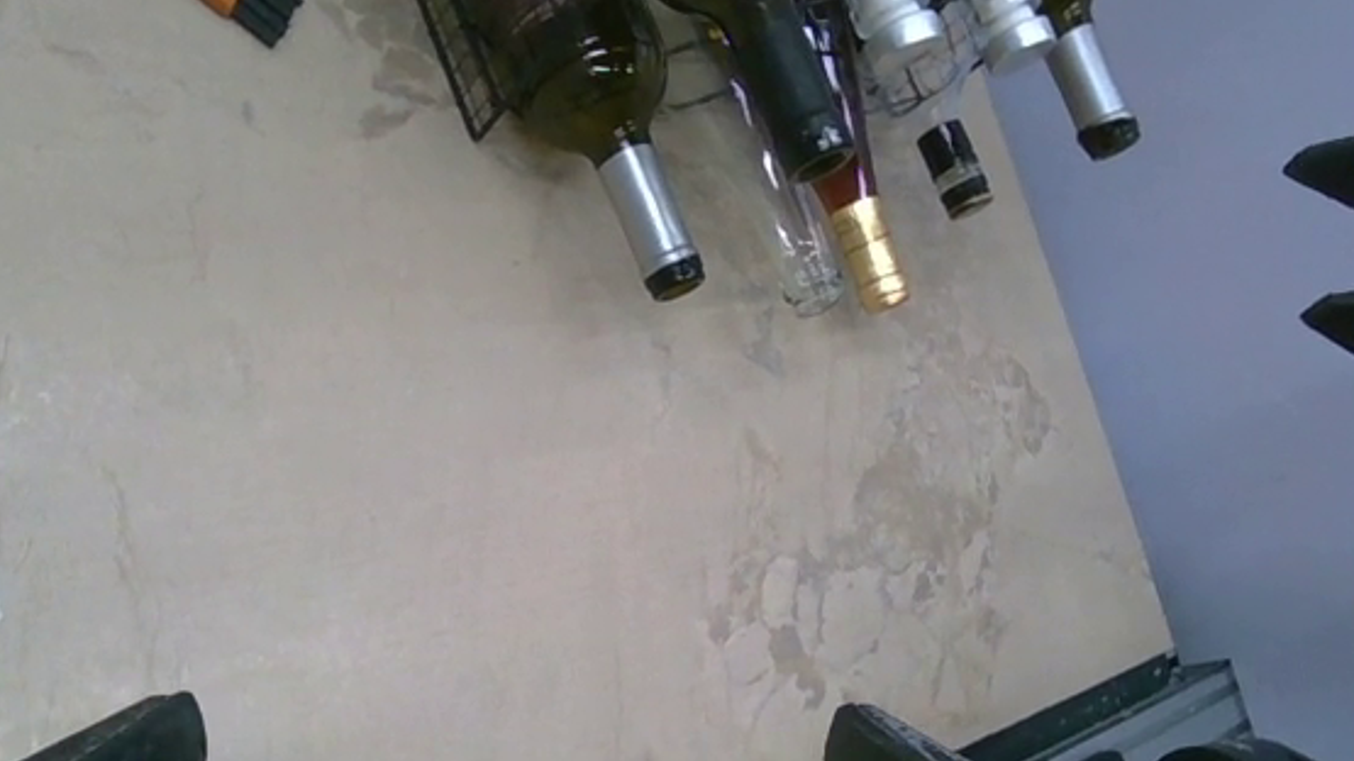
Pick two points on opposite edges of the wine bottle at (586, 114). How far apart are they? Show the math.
Physical size ≈ 6.5 cm
Opposite edges: (540, 138), (664, 76)
Apparent size = √((664 − 540)² + (138 − 76)²) = 139 px
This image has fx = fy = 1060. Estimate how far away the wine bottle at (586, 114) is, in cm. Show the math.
Distance = focal length × physical size ÷ apparent size = 1060 × 6.5 ÷ 139 = 49.6 cm
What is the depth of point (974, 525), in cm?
67.6
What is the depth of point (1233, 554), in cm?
79.3
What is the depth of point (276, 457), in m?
0.42
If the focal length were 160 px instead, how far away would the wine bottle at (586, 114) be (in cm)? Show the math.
Distance = focal length × physical size ÷ apparent size = 160 × 6.5 ÷ 139 = 7.5 cm
